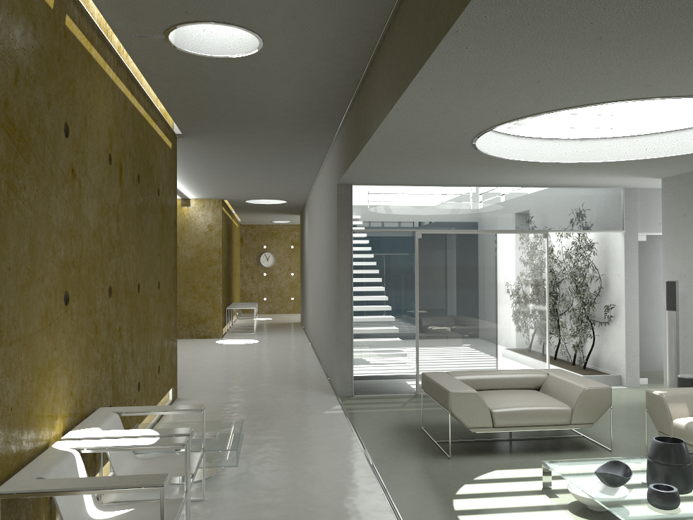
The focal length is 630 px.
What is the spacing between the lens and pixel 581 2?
2.56m

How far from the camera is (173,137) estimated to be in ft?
25.4

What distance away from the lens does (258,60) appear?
5.06 m

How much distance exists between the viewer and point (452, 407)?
17.4 ft

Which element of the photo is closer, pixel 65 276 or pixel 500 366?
pixel 65 276

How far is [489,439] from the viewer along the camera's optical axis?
5.84 metres

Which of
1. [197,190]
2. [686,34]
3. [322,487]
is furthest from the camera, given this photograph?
[197,190]

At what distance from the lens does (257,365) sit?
34.5ft

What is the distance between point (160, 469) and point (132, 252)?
7.16 feet

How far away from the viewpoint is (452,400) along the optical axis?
5.29 m

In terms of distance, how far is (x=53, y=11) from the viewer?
354 cm

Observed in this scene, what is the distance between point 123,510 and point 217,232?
11.9 meters

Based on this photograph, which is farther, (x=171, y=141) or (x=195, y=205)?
(x=195, y=205)

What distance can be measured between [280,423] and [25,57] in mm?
4461

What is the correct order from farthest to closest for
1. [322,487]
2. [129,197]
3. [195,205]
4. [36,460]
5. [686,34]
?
[195,205] → [129,197] → [322,487] → [36,460] → [686,34]

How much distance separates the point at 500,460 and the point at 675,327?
10.1 feet

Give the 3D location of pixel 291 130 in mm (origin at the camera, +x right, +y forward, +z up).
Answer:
(-666, 7583, 1571)

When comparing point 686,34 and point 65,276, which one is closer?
point 686,34

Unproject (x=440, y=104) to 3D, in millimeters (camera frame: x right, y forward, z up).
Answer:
(625, 4133, 1031)

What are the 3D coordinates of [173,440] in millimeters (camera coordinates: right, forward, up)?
(-957, 3470, -1000)

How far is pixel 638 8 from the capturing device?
2.62 meters

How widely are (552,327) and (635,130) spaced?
430 centimetres

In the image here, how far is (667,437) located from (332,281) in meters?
5.21
